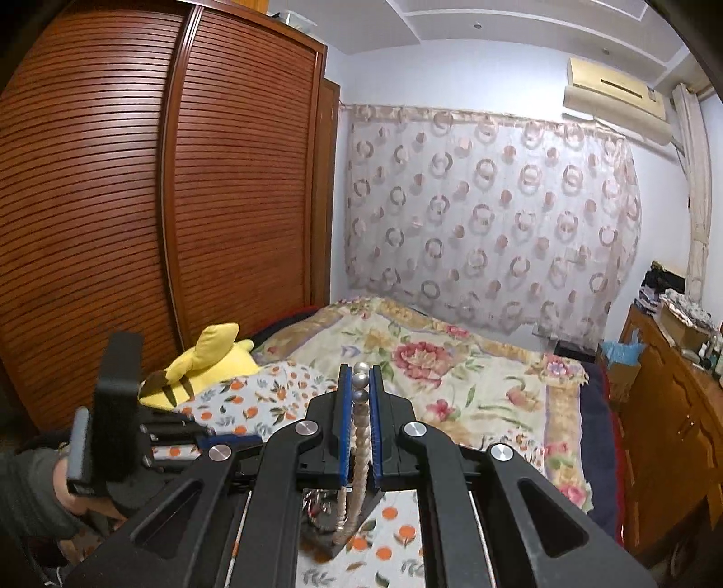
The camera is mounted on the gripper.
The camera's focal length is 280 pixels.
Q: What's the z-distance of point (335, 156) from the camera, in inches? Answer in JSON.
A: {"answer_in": 80.4}
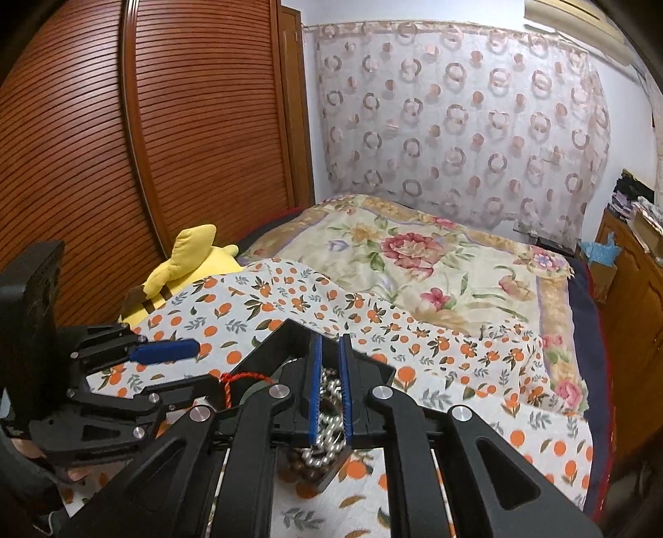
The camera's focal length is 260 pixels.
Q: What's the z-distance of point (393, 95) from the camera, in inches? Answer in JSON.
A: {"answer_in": 57.4}
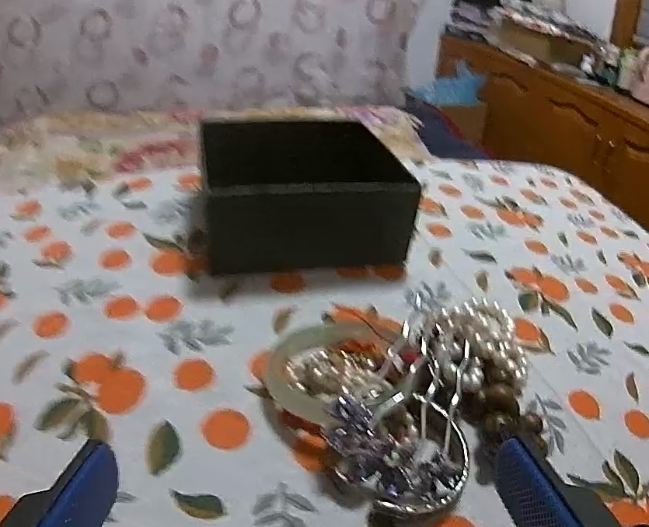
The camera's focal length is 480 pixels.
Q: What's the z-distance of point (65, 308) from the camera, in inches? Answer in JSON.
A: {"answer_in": 9.7}
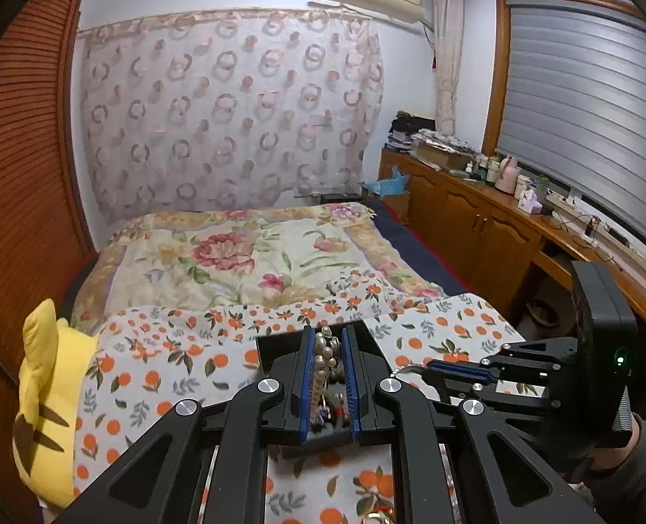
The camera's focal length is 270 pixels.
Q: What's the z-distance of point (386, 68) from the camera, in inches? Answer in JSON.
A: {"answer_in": 67.8}
